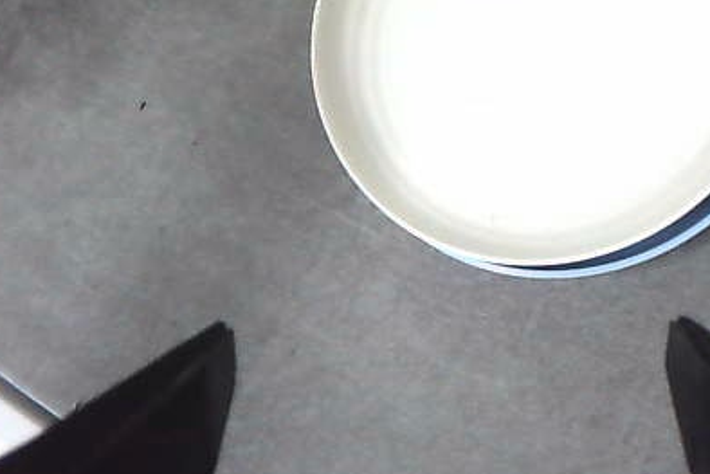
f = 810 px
Compute the distance along the gripper's forward axis from the finger tips to the white plate located at (554, 29). [m] Round it. Answer in JSON.
Answer: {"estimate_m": 0.27}
You're trying to reach the white plate located at (554, 29). Move left or right? Answer in JSON.
Answer: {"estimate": "right"}
